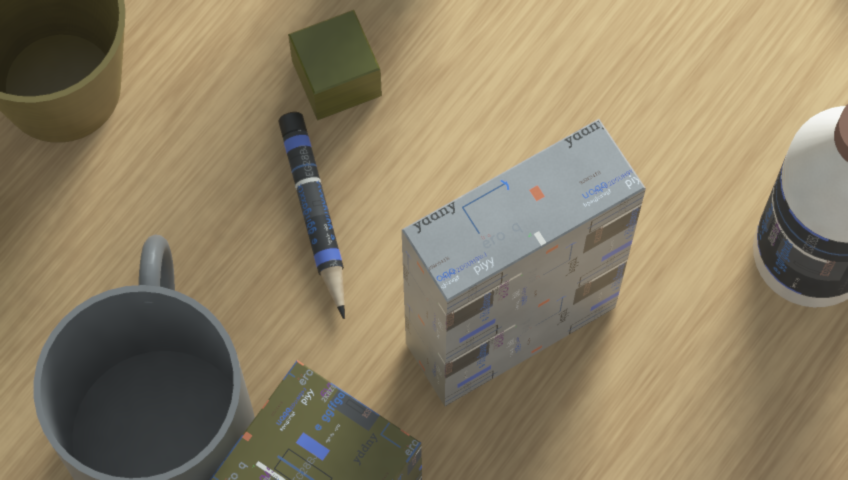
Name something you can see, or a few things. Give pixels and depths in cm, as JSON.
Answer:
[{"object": "box", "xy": [519, 261], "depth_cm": 93.1}, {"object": "cube", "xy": [335, 64], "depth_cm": 110.3}]

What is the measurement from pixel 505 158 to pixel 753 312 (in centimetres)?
14.4

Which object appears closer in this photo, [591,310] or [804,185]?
[804,185]

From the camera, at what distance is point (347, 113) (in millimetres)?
1132

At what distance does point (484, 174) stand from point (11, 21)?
247 mm

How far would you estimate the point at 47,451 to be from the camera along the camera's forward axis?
1075 millimetres

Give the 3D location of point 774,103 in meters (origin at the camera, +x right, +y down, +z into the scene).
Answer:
(0.176, -0.069, 1.133)

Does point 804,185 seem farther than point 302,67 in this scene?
No

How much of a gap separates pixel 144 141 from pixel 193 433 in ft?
0.507

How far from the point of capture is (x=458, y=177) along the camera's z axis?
3.676 ft

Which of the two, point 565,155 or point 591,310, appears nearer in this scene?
point 565,155

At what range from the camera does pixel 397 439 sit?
3.282 feet

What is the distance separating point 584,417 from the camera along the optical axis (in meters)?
1.080

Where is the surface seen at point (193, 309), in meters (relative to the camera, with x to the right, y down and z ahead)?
(-0.103, 0.031, 1.001)

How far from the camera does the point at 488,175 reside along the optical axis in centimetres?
112.1

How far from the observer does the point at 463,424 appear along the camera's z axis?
1079 millimetres

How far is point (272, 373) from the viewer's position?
108.7 centimetres

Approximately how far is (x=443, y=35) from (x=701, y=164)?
5.77 inches
